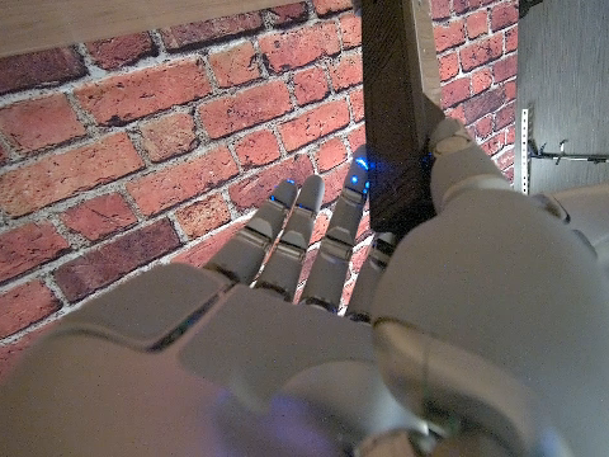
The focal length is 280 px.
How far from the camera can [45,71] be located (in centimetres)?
45.8

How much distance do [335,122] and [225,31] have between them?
0.259 metres

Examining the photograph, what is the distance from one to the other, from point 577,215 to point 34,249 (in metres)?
0.654

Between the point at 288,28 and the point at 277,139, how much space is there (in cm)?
19.4

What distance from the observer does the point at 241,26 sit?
543mm

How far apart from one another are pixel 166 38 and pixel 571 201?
1.915 ft

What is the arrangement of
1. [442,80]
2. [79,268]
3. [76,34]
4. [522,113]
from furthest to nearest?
[522,113]
[442,80]
[79,268]
[76,34]

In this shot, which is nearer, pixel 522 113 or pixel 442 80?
pixel 442 80

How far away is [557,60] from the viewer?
1376 millimetres

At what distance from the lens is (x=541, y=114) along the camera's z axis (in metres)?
1.550

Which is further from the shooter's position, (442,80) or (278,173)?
(442,80)

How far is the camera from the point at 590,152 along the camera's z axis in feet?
4.641

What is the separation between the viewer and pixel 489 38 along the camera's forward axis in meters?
0.820

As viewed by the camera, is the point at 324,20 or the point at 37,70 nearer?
the point at 37,70

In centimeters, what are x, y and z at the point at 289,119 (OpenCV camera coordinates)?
(-2.6, -20.9, 60.8)

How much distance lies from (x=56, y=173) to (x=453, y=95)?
35.98 inches

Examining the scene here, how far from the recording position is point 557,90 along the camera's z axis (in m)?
1.433

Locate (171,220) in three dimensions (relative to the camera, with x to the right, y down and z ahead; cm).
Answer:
(-23.7, -1.3, 55.6)

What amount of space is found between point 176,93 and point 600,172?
209.2cm

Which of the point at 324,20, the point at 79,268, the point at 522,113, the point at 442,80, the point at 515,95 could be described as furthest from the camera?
the point at 522,113

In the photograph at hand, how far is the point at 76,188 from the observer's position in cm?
49.5

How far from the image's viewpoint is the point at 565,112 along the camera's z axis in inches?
56.73

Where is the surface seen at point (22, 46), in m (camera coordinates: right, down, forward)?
(-0.353, -0.213, 0.422)
